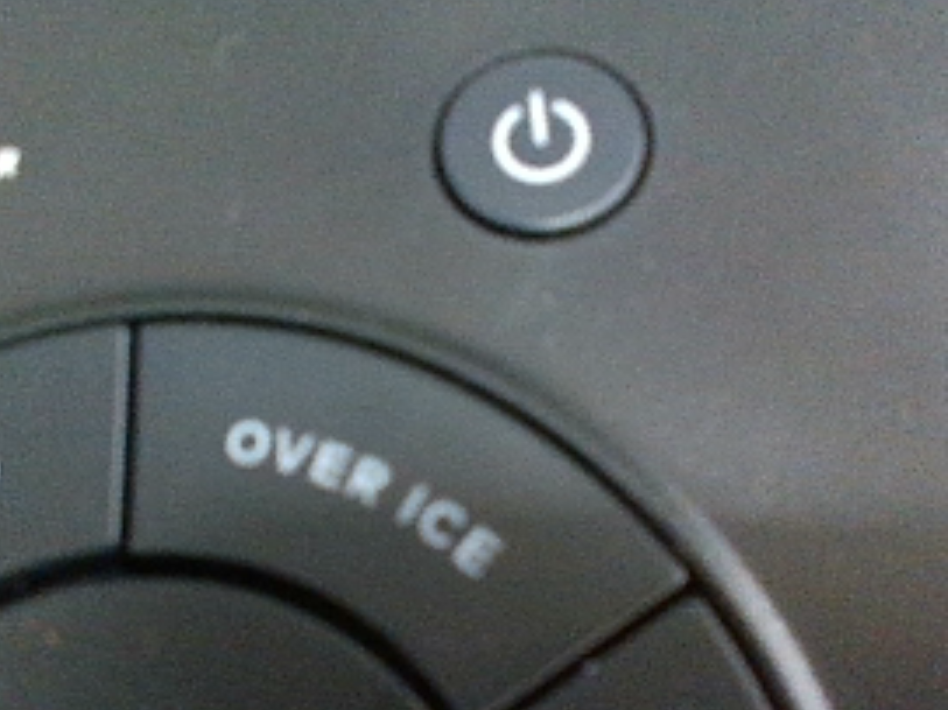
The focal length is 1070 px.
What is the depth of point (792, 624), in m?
0.052
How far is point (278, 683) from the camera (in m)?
0.053
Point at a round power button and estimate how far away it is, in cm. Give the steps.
Position in the image: (547, 134)
Edge pixels: (439, 145), (645, 145)
Size in pixels = 645 − 439 = 206 px
Real size ≈ 1.2 cm
Depth = focal length × real size ÷ size in pixels = 1070 × 1.2 ÷ 206 = 6.2 cm
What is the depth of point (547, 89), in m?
0.063
